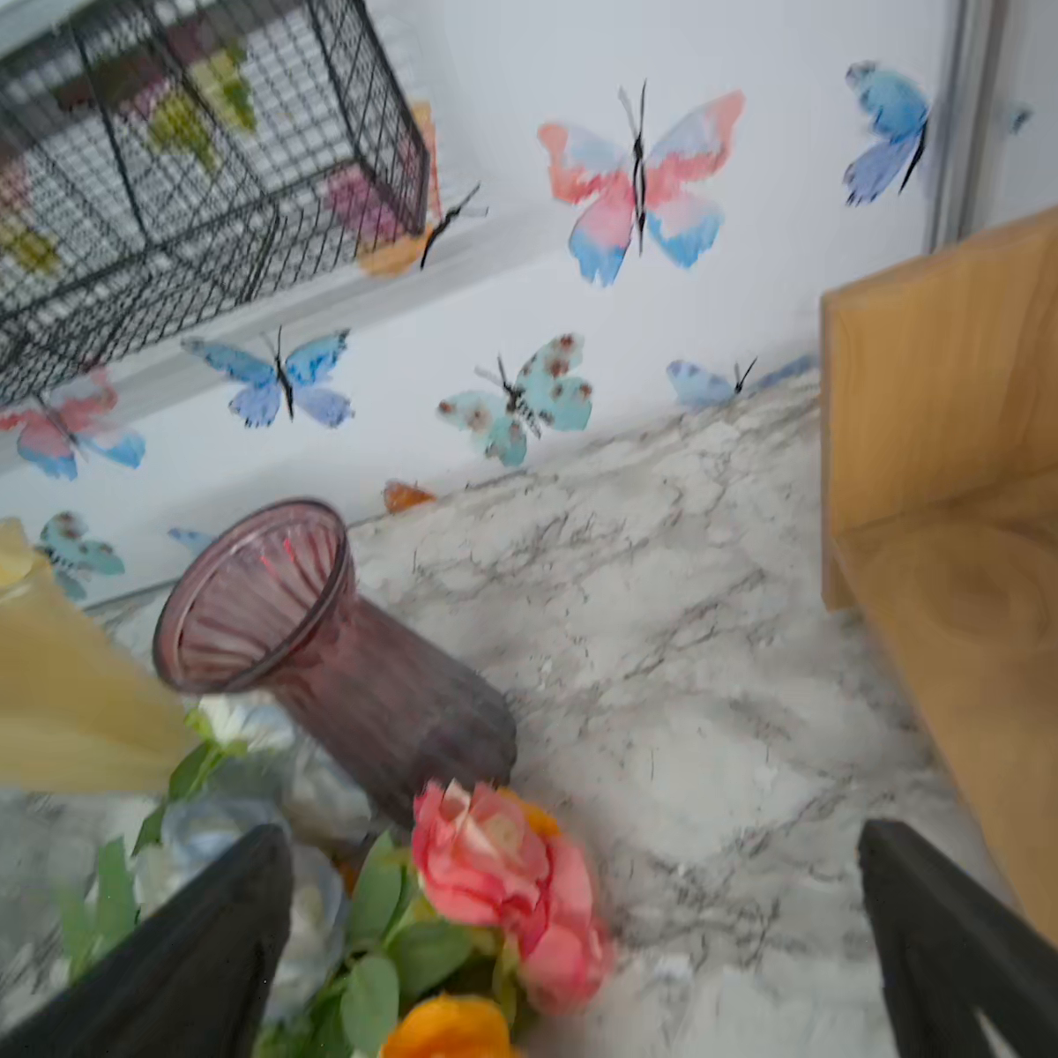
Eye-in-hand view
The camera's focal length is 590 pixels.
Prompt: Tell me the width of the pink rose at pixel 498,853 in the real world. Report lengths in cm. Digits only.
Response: 7.0

